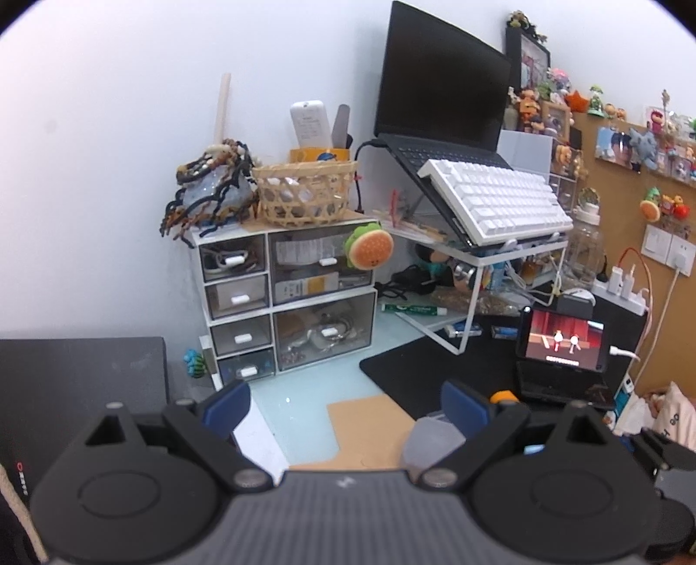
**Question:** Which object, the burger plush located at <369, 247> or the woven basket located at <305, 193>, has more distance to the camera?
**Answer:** burger plush

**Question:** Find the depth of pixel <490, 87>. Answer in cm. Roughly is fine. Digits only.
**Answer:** 48

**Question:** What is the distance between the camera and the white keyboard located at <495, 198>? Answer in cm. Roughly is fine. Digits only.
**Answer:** 38

